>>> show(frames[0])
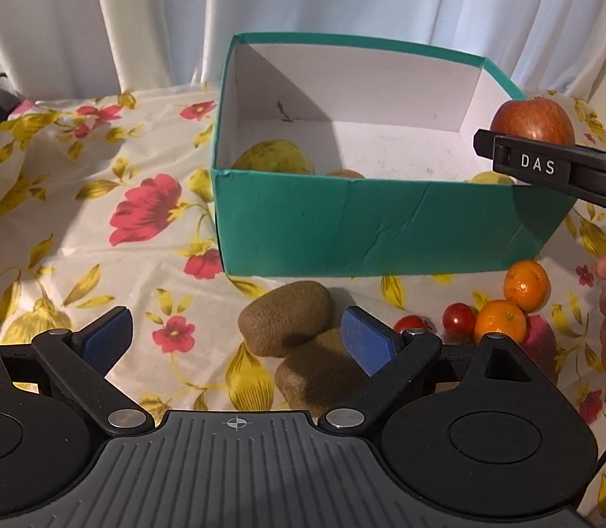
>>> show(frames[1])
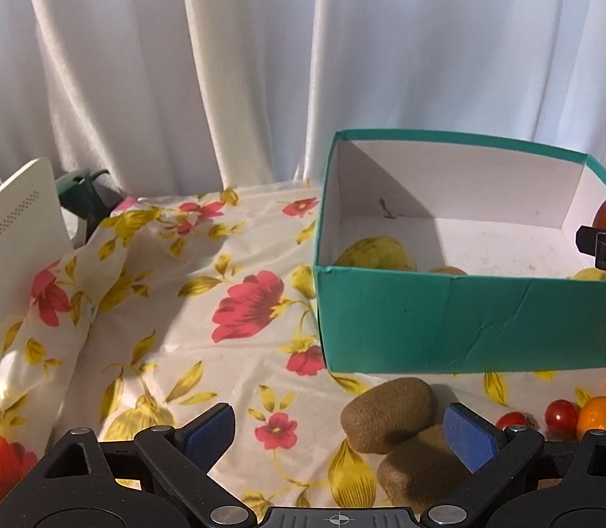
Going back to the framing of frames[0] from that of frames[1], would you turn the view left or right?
Right.
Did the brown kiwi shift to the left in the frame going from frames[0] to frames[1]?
No.
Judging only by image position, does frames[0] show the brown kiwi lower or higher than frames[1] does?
Higher.
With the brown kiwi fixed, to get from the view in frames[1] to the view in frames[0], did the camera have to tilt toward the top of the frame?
No.
